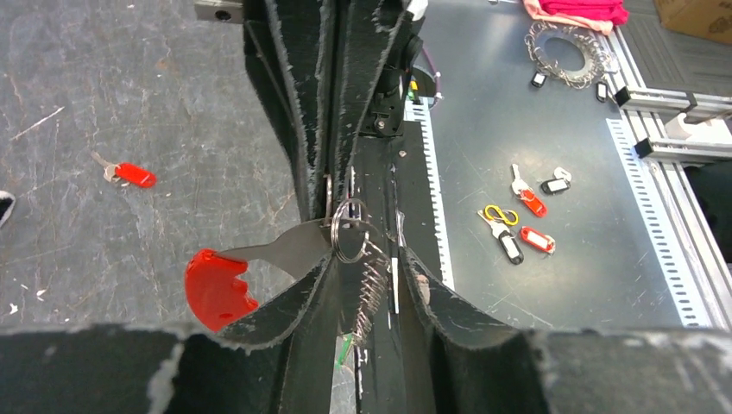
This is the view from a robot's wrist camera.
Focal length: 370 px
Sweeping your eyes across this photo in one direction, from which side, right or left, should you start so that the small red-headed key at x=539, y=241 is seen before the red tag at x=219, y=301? right
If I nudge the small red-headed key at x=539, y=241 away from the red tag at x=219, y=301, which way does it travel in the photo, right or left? right
